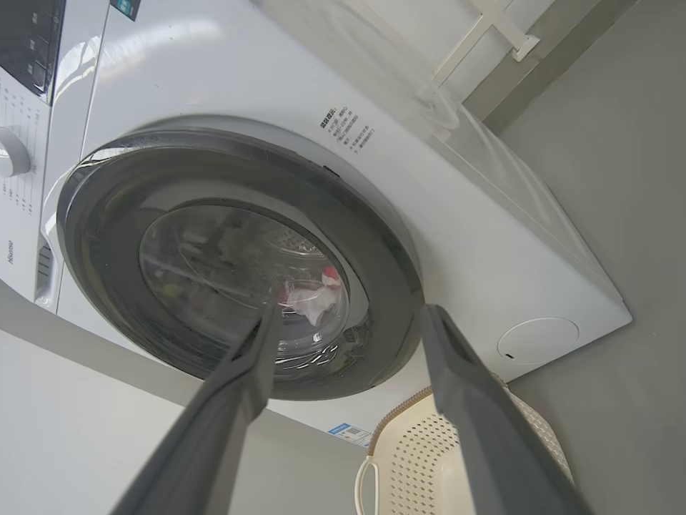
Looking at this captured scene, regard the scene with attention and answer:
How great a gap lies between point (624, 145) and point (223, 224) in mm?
686

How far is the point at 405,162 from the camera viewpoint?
336 mm

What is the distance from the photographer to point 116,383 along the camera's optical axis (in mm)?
1325

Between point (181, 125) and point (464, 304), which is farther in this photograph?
point (464, 304)

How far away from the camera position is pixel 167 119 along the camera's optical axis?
0.341 metres

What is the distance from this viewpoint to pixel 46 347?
4.218 ft

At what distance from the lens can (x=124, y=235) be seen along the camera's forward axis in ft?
1.364

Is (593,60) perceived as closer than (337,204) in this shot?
No

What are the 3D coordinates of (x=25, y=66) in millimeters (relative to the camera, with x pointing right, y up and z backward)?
(-318, 192, -329)

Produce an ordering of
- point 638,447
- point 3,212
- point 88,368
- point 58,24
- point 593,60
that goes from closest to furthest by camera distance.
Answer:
point 58,24 < point 638,447 < point 3,212 < point 593,60 < point 88,368

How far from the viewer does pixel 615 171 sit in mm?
588

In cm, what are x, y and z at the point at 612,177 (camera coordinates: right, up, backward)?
(46.1, 13.7, -58.6)

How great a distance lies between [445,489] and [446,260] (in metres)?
0.403

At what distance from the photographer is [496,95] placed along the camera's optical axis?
0.908 metres

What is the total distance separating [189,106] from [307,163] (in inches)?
5.31

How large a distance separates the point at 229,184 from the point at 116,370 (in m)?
1.374

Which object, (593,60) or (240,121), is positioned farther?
(593,60)

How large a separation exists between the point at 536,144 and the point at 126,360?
5.178 feet

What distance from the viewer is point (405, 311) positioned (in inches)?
15.69

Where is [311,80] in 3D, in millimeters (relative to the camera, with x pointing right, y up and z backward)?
(-27, 154, -301)

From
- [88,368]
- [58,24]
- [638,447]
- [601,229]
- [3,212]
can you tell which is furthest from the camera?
[88,368]

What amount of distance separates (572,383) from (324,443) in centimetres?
66.2

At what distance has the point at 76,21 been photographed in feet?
0.973
